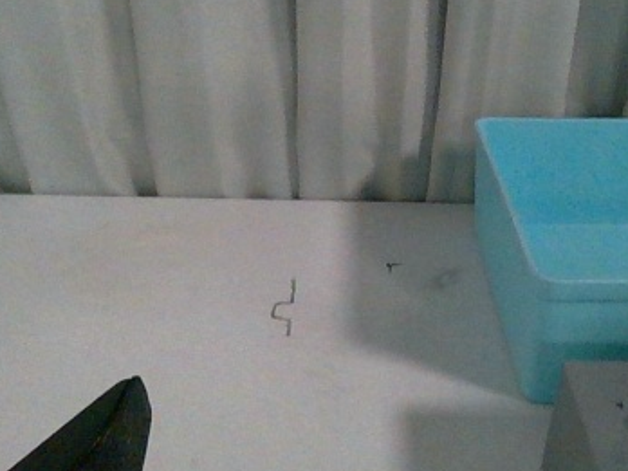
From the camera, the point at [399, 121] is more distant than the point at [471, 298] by 0.083 meters.
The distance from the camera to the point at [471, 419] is 0.444 meters.
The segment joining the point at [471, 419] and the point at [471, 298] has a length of 0.126 meters.
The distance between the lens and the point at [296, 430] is 0.441 meters.
